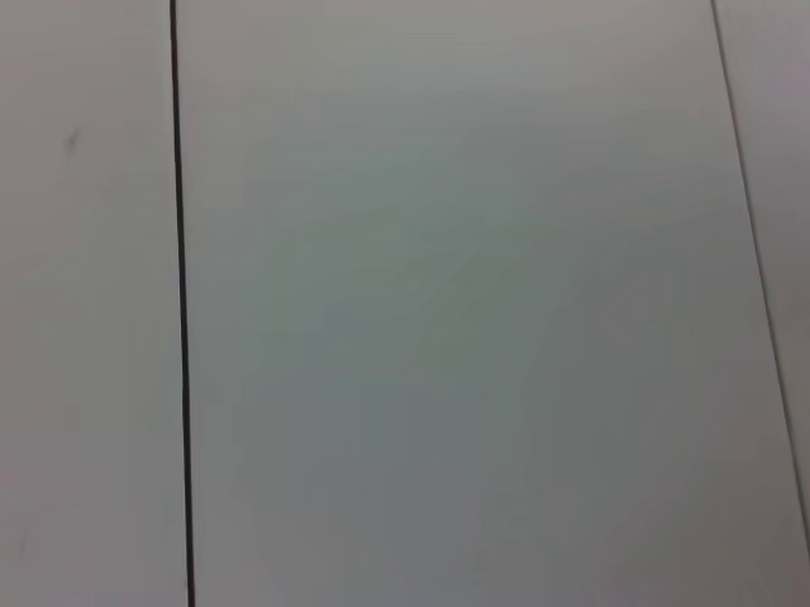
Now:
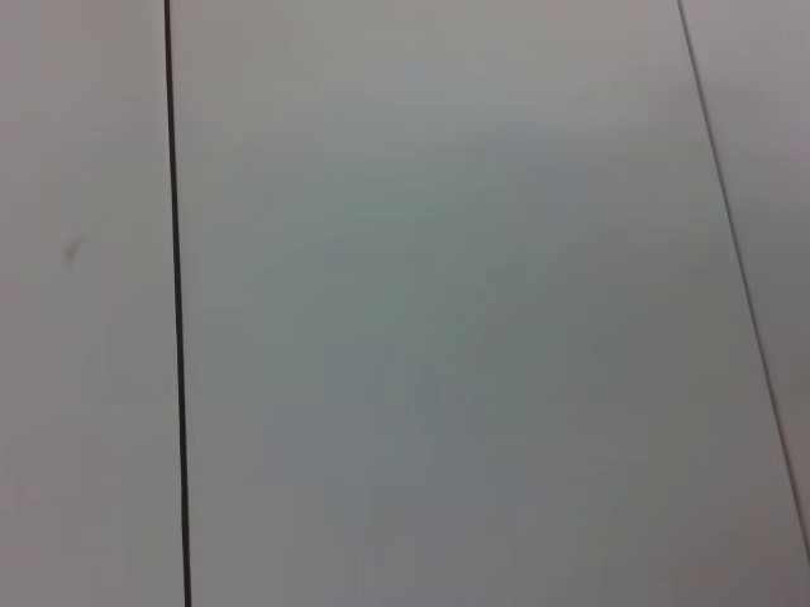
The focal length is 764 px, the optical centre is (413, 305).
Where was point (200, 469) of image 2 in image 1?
[202, 366]
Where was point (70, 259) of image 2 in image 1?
[70, 152]
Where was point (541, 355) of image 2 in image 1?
[542, 270]
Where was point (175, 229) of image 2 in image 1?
[177, 126]
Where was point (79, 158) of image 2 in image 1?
[79, 49]
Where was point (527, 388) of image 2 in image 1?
[527, 302]
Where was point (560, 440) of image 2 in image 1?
[557, 353]
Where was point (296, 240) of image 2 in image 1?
[300, 144]
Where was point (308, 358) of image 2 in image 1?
[310, 262]
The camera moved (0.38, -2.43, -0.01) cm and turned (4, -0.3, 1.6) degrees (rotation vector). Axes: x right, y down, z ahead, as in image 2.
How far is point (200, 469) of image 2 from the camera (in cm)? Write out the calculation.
Match in image 1: (202, 366)
Lens distortion: small
With the camera's turn undone = (202, 366) rotated by (-4, 0.3, -1.6) degrees = (207, 426)
Shift in y = 426 - 469 = -43 px
Pixels from centre = 426 - 305 = 121 px
Depth = (focal length * move down - pixels from centre * move ahead) / shift = (764 * (-2.43) - 121 * (-0.01)) / (-43) = (-1856.52 - (-1.21)) / (-43) = -1855.31 / (-43) = 43.1 cm
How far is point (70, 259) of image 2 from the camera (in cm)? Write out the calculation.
Match in image 1: (70, 152)
Lens distortion: small
With the camera's turn undone = (70, 152) rotated by (-4, 0.3, -1.6) degrees = (75, 216)
Shift in y = 216 - 259 = -43 px
Pixels from centre = 216 - 305 = -89 px
Depth = (focal length * move down - pixels from centre * move ahead) / shift = (764 * (-2.43) - (-89) * (-0.01)) / (-43) = (-1856.52 - 0.89) / (-43) = -1857.41 / (-43) = 43.2 cm
